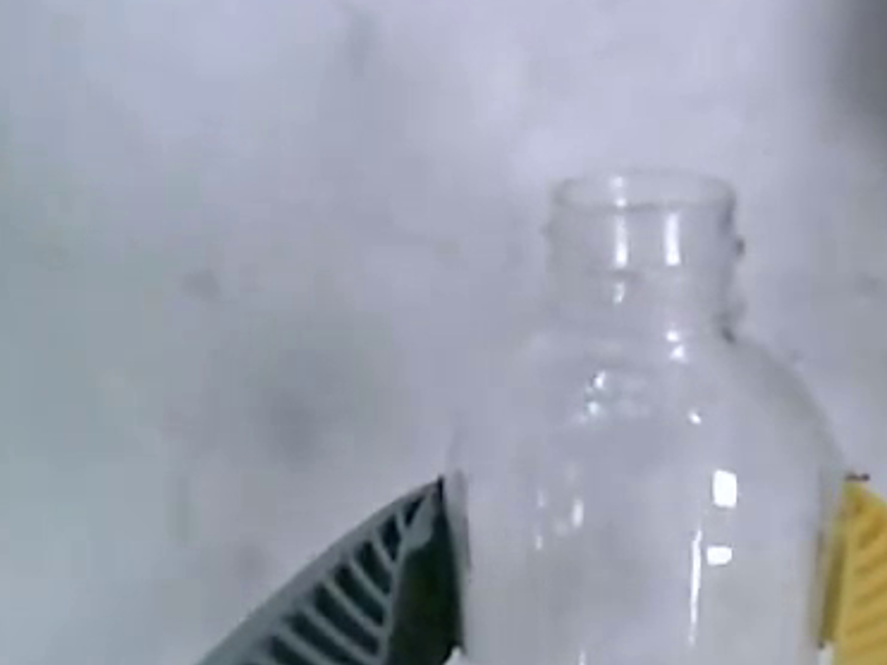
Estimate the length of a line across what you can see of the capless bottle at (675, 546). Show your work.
Physical size ≈ 4.3 cm
Edge pixels: (472, 546), (823, 546)
Size in the image = 823 - 472 = 351 px
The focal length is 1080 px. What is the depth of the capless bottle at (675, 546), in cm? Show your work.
Depth = focal length * physical size / size in the image = 1080 * 4.3 / 351 = 13.2 cm
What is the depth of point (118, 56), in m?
0.153
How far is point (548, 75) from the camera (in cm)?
15.7
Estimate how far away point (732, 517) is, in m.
0.130
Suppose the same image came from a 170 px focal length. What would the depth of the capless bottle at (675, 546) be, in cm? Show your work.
Depth = focal length * physical size / size in the image = 170 * 4.3 / 351 = 2.1 cm
